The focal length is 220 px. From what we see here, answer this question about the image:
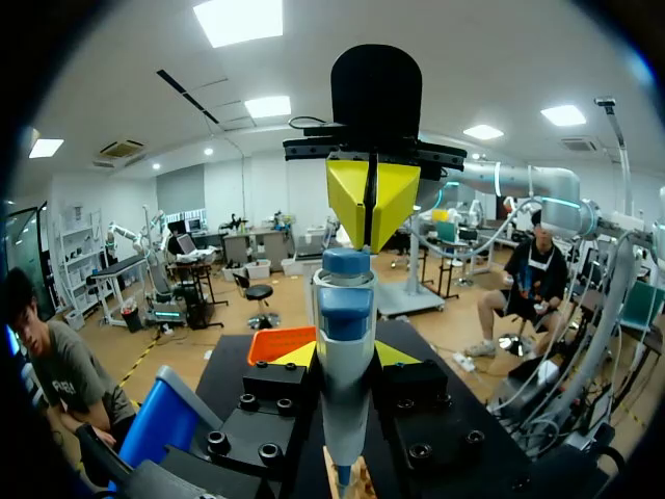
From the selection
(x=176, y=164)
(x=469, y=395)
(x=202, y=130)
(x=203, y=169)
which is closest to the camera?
(x=469, y=395)

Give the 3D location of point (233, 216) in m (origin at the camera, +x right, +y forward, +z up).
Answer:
(-2.222, 4.030, 0.871)

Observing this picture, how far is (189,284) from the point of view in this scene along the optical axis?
223.9 centimetres

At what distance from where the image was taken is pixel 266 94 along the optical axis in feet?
6.619

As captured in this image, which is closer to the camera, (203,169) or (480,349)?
(480,349)

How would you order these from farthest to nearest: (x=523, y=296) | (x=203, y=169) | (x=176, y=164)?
(x=203, y=169) → (x=176, y=164) → (x=523, y=296)

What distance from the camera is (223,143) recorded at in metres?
3.320

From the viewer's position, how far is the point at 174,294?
2.062 m

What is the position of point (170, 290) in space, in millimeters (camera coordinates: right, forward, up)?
(-2101, 2079, -377)

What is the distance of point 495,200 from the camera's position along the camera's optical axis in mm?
5671

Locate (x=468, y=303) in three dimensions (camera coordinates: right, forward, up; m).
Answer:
(1.591, 2.452, -0.551)

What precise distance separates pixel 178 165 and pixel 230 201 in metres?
1.744

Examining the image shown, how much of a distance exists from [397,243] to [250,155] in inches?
155.00

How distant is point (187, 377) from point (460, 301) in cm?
304.4

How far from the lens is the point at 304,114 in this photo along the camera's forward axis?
2.895 metres

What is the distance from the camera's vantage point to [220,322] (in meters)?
2.096

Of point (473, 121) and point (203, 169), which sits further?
point (203, 169)

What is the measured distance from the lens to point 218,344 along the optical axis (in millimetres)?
622

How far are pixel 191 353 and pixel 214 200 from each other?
4.252 meters

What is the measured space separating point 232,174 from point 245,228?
1.557 meters

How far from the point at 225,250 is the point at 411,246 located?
10.138 feet

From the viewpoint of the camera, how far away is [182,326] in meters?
1.950

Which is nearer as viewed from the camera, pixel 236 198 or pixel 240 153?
pixel 240 153
